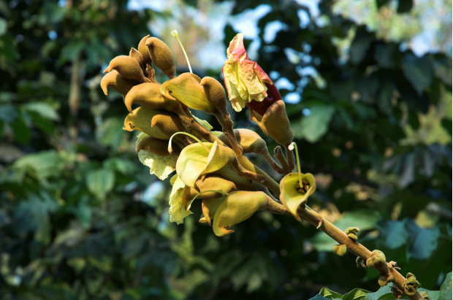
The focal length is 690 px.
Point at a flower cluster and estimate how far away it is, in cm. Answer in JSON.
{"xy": [203, 145], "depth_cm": 36.8}
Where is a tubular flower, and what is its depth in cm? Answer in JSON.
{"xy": [243, 76], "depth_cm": 37.7}
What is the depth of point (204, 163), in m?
0.367
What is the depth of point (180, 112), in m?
0.385
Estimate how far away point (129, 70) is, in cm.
37.4
